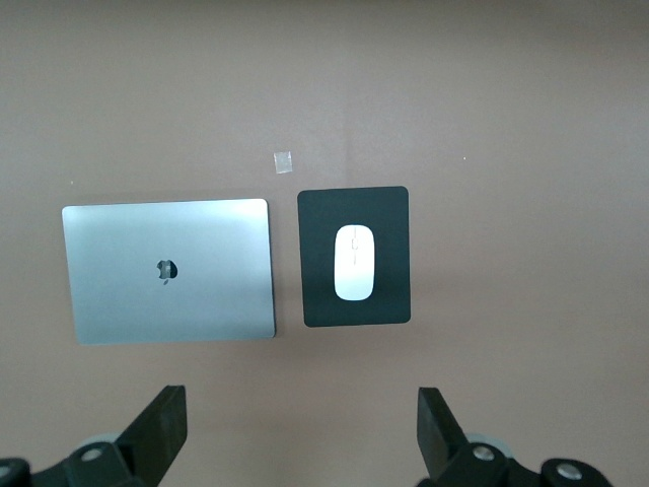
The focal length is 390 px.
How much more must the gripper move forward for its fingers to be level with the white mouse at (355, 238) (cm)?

roughly 42.7 centimeters

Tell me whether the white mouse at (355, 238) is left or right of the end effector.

right

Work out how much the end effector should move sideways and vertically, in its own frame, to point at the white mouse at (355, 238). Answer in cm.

5.1 centimeters right and 3.8 centimeters up

